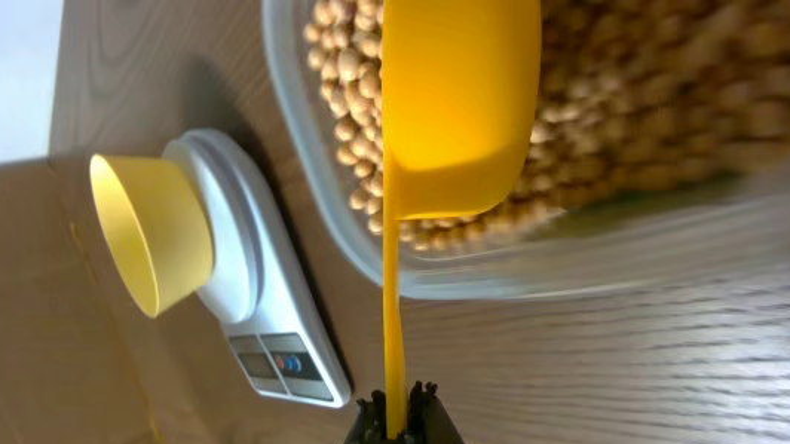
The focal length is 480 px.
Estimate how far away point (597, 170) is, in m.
0.122
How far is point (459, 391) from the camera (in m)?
0.256
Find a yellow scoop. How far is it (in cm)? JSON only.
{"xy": [459, 43], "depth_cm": 9.4}
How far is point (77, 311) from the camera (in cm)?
95.8
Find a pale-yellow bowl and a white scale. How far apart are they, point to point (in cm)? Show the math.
Pale-yellow bowl: pixel (156, 227), depth ≈ 30.1 cm
White scale: pixel (254, 291), depth ≈ 33.0 cm
Offset in the image plane ≈ 6.8 cm
Depth offset = 33.0 − 30.1 = 2.9 cm
Straight-line distance = √(offset in the image plane² + depth offset²) = √(6.8² + 2.9²) = 7.4 cm
